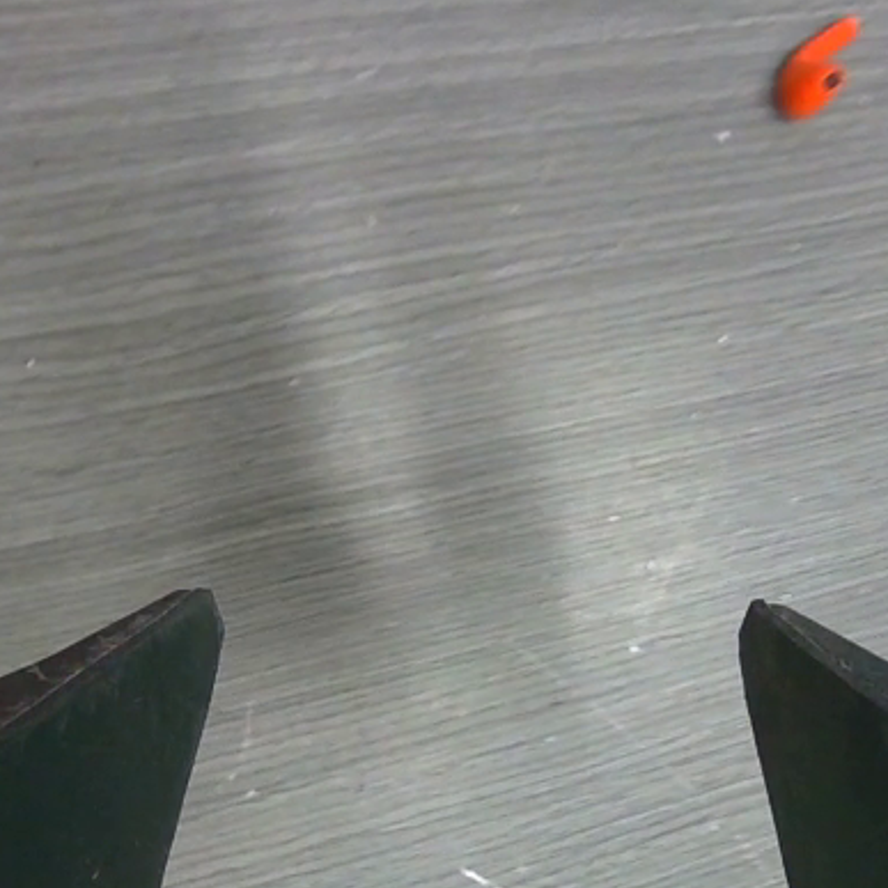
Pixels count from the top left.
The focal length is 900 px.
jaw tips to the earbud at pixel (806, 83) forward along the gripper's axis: 14.8 centimetres
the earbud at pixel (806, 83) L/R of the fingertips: right
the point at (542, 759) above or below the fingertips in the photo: below
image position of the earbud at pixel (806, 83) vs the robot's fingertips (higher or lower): higher
